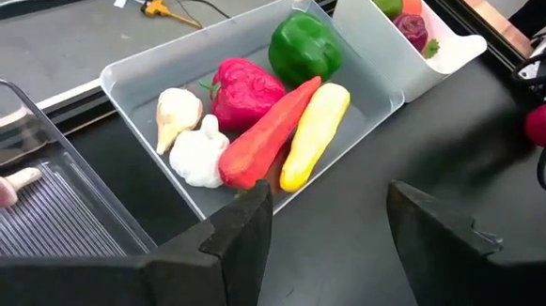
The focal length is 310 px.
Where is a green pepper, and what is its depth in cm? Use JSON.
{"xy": [304, 48], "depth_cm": 33.4}
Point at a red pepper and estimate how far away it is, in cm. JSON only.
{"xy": [243, 95], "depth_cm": 29.1}
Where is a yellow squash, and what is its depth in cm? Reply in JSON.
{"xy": [316, 137], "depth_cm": 28.8}
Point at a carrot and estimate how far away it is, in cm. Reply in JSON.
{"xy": [273, 132], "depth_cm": 28.0}
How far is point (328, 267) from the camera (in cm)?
30.4
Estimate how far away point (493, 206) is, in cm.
40.5
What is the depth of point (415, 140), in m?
0.415
